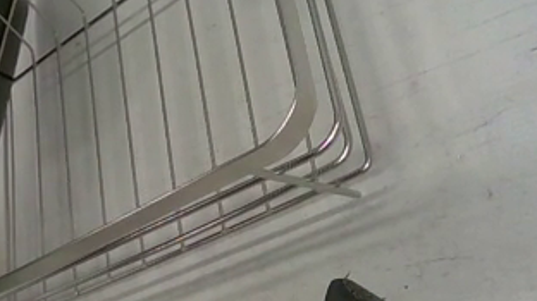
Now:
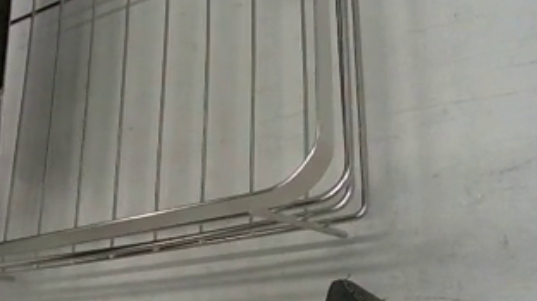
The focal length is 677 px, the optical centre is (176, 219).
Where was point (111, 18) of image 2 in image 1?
[105, 55]
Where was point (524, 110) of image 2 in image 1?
[486, 67]
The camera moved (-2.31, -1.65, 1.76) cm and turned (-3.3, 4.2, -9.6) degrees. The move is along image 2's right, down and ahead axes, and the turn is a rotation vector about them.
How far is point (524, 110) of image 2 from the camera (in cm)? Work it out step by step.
Match in image 1: (486, 67)
Lens distortion: small
With the camera's turn undone = (486, 67) rotated by (3.3, -4.2, 9.6) degrees = (455, 80)
Disparity in x = 455 - 524 = -69 px
Pixels from centre = 455 - 176 = 279 px
Depth = (focal length * move right - pixels from centre * move ahead) / disparity = (677 * (-2.31) - 279 * 1.76) / (-69) = (-1563.87 - 491.04) / (-69) = -2054.91 / (-69) = 29.8 cm
